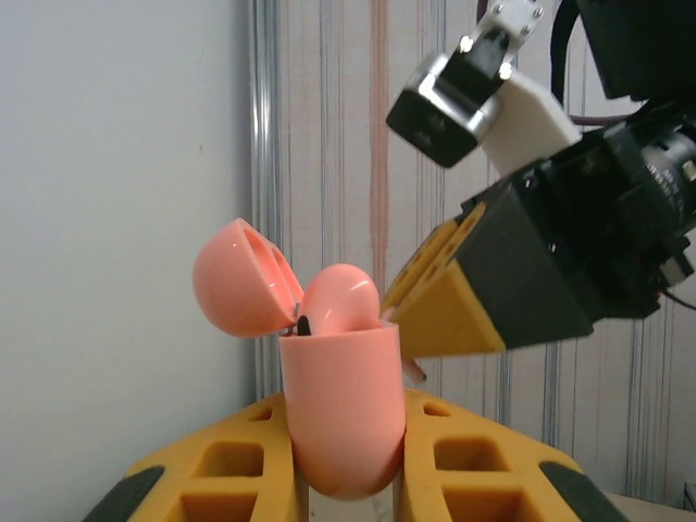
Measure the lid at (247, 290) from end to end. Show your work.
Physical span ~ 2.0 cm
Opposite edges: (212, 237), (275, 332)
Span in pixels = sqrt((275 - 212)**2 + (332 - 237)**2) = 114 px
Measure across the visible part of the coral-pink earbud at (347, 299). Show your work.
Physical span ~ 1.4 cm
Opposite edges: (301, 301), (378, 298)
Span in pixels = sqrt((378 - 301)**2 + (301 - 298)**2) = 77 px
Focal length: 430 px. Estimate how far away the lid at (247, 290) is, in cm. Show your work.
Distance = focal length * physical span / span in pixels = 430 * 2.0 / 114 = 7.5 cm
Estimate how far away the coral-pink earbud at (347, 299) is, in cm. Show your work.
Distance = focal length * physical span / span in pixels = 430 * 1.4 / 77 = 7.8 cm
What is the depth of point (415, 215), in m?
0.762
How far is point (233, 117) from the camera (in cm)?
87.9
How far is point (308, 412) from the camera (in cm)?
7.0
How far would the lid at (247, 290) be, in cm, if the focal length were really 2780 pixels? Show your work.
Distance = focal length * physical span / span in pixels = 2780 * 2.0 / 114 = 48.8 cm
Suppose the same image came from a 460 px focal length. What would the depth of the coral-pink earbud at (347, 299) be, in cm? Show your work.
Distance = focal length * physical span / span in pixels = 460 * 1.4 / 77 = 8.4 cm
